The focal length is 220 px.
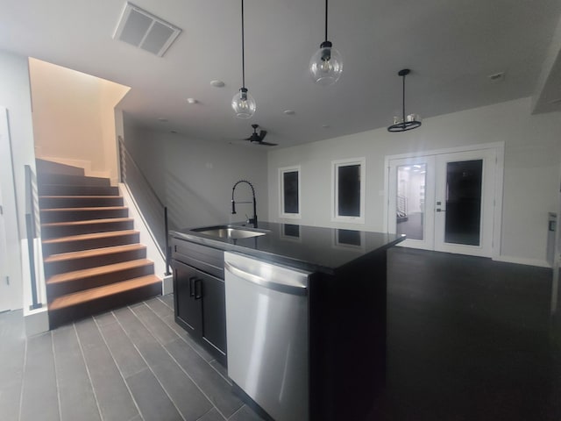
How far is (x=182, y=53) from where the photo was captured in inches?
91.9

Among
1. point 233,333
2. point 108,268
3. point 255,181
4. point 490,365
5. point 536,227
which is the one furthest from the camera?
point 255,181

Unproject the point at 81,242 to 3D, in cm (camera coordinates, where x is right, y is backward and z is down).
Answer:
(-262, -292, 42)

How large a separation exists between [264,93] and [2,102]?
286cm

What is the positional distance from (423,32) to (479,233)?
373 centimetres

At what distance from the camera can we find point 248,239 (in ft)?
5.06

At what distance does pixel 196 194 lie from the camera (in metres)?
5.73

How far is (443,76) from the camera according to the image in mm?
2852

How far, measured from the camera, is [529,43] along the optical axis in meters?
2.21

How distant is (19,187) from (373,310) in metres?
3.51

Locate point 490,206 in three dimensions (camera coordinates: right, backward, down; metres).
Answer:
(3.75, -3.95, -0.07)

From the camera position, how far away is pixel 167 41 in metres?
2.14

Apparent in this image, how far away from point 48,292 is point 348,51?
13.4ft

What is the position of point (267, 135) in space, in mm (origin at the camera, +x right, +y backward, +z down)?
(-323, -5617, -1902)

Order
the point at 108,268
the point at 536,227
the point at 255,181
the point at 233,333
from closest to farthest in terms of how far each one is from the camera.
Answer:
the point at 233,333, the point at 108,268, the point at 536,227, the point at 255,181

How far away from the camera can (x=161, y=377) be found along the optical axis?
1.56 meters

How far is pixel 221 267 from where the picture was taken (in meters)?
1.47

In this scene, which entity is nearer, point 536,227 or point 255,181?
point 536,227

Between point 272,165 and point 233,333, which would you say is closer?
point 233,333

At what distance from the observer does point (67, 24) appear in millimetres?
1937

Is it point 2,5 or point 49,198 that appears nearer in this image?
point 2,5

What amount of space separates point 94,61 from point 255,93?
1.89 m

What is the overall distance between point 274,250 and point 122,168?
410 centimetres
